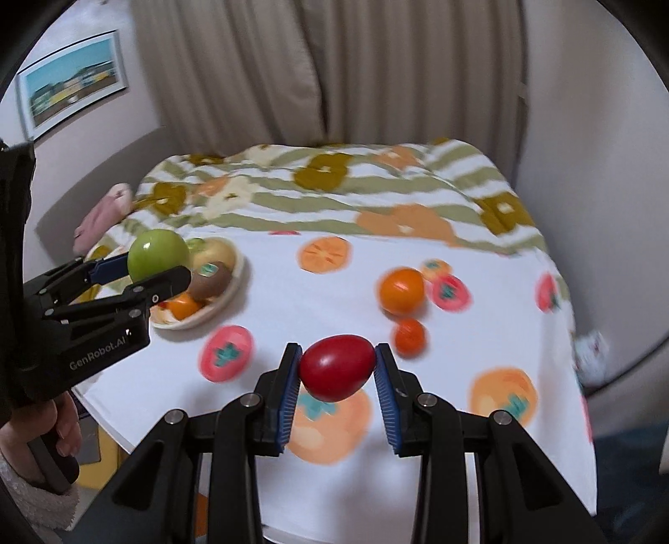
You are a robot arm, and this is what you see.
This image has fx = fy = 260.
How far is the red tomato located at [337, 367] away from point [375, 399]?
7 in.
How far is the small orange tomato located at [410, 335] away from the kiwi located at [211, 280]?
10 in.
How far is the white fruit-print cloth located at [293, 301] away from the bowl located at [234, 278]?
4 in.
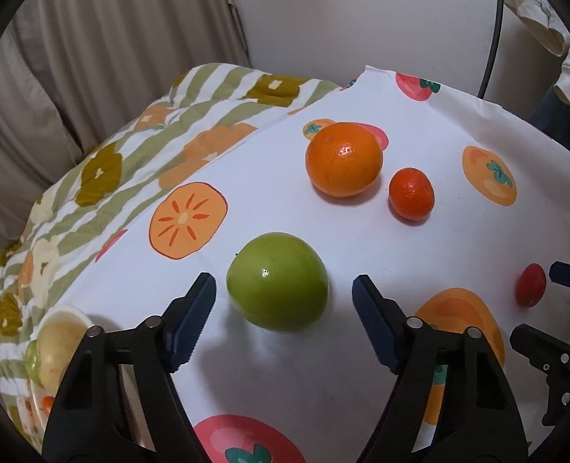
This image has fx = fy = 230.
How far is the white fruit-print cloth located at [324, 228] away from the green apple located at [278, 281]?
3 in.
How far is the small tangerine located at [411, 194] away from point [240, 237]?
5 in.
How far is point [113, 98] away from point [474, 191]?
51 in.
